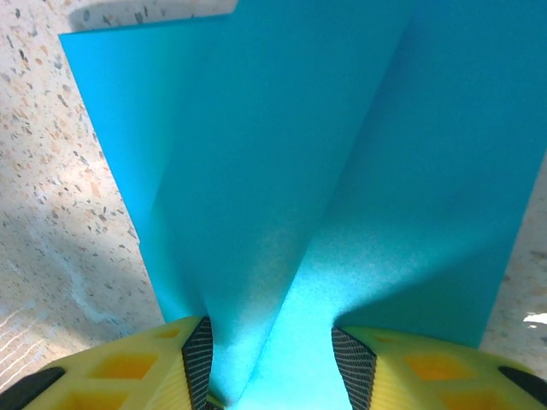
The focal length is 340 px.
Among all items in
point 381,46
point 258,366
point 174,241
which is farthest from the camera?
point 258,366

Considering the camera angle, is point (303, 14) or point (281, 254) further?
point (281, 254)

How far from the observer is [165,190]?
0.085 meters

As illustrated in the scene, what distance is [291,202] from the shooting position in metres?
0.071

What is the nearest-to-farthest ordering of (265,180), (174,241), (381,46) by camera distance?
1. (381,46)
2. (265,180)
3. (174,241)

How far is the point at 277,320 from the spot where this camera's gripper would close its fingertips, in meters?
0.004

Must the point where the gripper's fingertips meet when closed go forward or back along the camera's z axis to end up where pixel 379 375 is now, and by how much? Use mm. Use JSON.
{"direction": "back", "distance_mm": 26}

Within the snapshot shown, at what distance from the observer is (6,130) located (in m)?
0.109

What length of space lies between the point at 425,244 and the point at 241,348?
69 mm

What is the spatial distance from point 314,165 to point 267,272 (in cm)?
3.3

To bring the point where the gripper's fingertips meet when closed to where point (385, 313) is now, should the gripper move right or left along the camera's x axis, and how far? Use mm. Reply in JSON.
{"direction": "right", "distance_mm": 24}

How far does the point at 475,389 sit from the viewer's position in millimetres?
56

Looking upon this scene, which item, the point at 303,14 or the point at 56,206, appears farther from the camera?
the point at 56,206

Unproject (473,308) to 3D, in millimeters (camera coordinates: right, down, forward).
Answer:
(40, 20, 67)

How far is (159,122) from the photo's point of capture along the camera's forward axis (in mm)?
75

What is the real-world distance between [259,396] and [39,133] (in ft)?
0.385

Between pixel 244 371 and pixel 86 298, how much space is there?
89 millimetres

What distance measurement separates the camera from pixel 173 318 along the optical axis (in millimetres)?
118

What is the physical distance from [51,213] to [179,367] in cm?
9.3

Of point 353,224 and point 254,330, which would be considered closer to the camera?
point 353,224

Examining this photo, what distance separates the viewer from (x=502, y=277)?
6.1cm

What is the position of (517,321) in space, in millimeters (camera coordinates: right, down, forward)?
(48, 22, 65)

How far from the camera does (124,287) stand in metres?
0.132

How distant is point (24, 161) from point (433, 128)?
12.8 cm

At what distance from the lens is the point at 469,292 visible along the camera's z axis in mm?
65

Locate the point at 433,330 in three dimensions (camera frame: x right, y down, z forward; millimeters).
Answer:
(35, 27, 74)

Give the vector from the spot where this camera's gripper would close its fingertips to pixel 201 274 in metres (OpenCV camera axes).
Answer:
(-0.022, -0.016, 0.003)
